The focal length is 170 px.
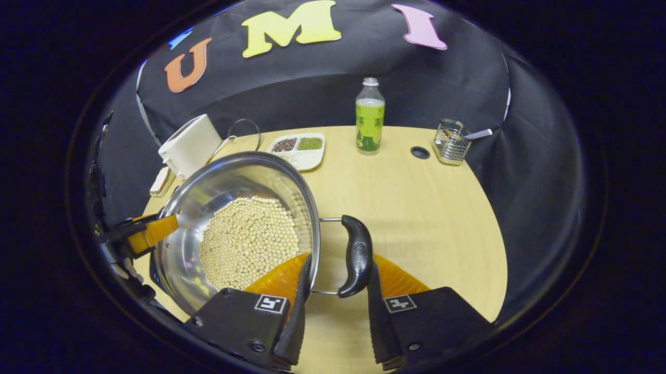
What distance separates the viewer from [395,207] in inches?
12.09

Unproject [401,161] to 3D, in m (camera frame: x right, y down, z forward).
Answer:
(0.167, -0.084, 0.387)

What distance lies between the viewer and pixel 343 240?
27.5cm

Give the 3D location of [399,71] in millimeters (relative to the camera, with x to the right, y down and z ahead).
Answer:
(222, -466, 393)

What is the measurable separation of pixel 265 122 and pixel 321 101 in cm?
24.9

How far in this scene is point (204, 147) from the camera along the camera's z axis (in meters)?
0.42

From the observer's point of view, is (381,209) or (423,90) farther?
(423,90)

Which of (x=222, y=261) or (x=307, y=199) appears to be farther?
(x=222, y=261)

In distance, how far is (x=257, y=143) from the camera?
1.605 feet

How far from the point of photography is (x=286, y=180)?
0.598 ft

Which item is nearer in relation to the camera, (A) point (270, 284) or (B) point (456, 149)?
(A) point (270, 284)

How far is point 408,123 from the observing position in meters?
0.57

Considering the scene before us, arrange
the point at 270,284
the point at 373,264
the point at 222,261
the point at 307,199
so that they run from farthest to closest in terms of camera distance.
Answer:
the point at 222,261, the point at 307,199, the point at 373,264, the point at 270,284

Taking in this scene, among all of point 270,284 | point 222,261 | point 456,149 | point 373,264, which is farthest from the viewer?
point 456,149

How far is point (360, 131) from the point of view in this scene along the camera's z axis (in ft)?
1.19

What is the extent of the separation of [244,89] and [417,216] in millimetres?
716

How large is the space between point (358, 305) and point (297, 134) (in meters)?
0.50

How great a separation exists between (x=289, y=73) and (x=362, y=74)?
0.25m

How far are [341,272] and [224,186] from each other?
9.45 inches

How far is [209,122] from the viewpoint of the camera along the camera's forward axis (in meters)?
0.43

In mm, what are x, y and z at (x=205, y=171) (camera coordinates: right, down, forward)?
(-197, -35, 197)

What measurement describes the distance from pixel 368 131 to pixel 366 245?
31.0cm

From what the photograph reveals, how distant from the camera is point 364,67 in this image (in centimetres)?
39.8
